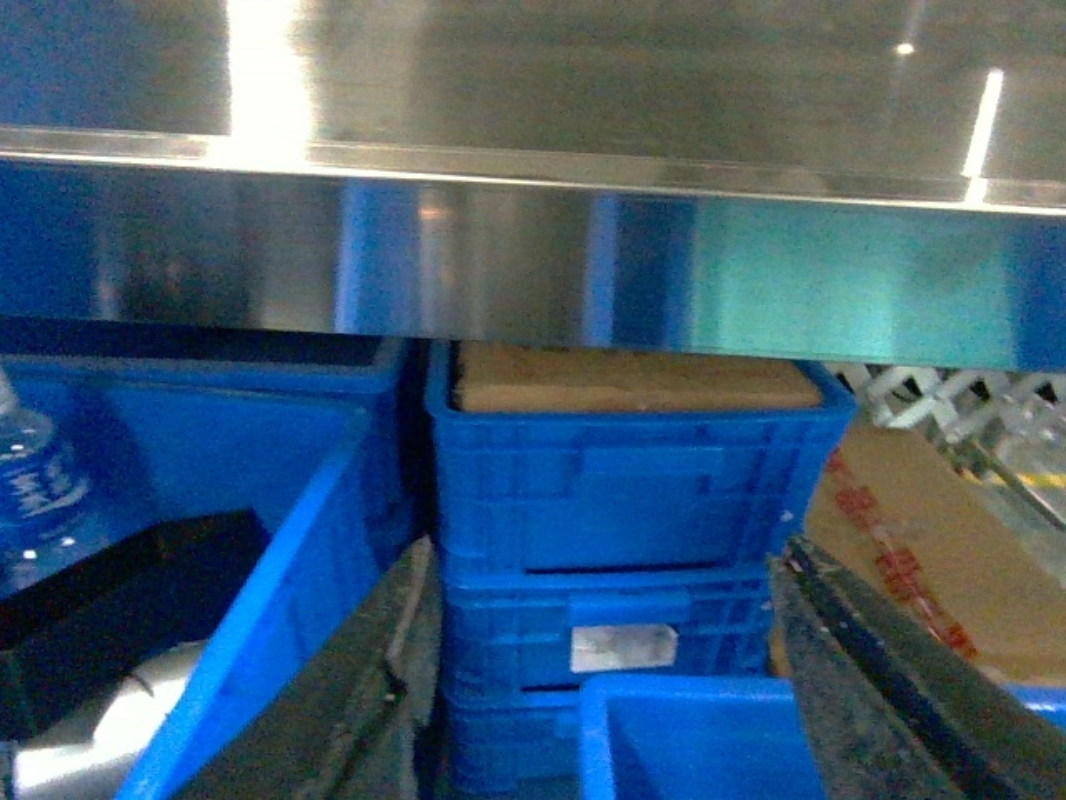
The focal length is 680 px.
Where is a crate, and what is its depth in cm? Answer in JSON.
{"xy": [545, 492], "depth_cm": 51.9}
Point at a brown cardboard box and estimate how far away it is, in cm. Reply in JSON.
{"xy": [502, 375], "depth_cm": 52.4}
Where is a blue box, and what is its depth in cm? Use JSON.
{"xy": [512, 625], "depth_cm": 58.6}
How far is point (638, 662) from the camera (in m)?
0.631
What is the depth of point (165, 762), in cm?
25.7
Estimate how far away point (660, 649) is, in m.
0.623
